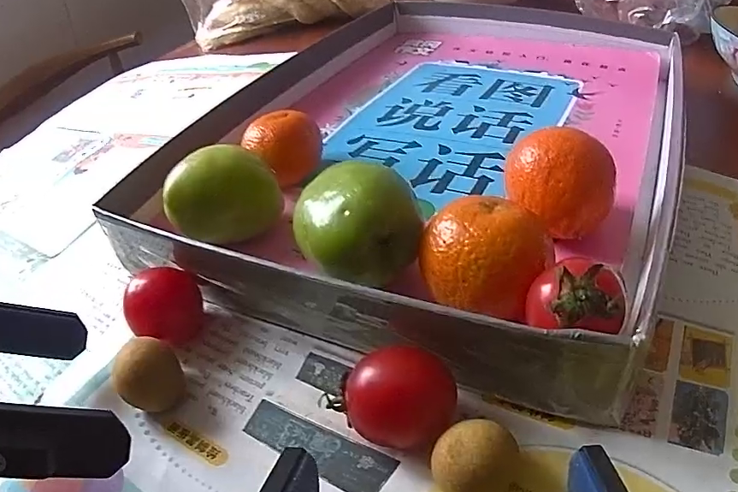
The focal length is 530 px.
Question: Facing the lens head-on, would the red tomato located at [581, 291] be off to your right or left?
Answer: left

Question: Which way, left or right, should you tell someone standing behind the camera and facing the same way to turn so the small brown fruit located at [144, 376] is straight ahead?
Answer: left

Question: Suppose the small brown fruit located at [144, 376] stays put and the red tomato located at [581, 291] is blown away from it. Would the red tomato located at [581, 291] drift to the right in the photo?
Answer: yes

Question: Picture a shutter sliding down over the image from the top. Which gets covered first: the red tomato located at [581, 291] or the small brown fruit located at [144, 376]?
Answer: the red tomato

